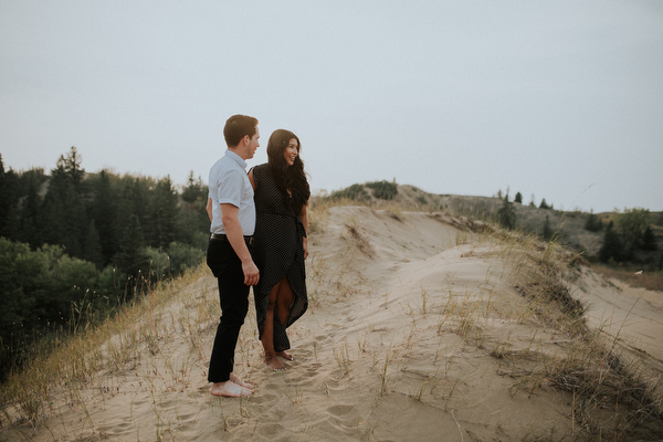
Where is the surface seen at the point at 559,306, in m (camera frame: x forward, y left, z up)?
(4.81, -3.09, -1.16)

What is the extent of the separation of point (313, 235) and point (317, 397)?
528 centimetres

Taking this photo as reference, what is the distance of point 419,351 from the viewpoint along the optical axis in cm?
300

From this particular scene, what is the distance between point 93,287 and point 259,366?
3635cm

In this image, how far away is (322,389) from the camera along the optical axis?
282cm

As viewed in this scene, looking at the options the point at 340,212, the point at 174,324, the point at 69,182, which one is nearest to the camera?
the point at 174,324

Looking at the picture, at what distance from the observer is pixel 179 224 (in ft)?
170

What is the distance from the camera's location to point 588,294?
7.79m

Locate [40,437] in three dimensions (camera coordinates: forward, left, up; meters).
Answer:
(2.59, 2.12, -1.57)

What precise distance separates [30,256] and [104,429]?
122 feet

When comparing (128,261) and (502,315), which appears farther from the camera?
(128,261)

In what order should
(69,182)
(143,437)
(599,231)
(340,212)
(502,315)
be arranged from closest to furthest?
(143,437)
(502,315)
(340,212)
(599,231)
(69,182)

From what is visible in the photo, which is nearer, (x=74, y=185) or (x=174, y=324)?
(x=174, y=324)

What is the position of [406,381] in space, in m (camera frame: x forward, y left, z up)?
(2.64, -0.55, -1.19)

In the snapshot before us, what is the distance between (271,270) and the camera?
3.00m

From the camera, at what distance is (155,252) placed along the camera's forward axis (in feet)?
129

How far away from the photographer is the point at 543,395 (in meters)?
2.50

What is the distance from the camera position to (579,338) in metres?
3.35

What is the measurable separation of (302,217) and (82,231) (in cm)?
5760

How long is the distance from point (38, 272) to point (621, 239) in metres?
50.8

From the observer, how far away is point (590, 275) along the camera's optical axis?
9.63 metres

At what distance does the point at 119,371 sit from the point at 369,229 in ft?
23.7

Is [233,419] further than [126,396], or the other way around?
[126,396]
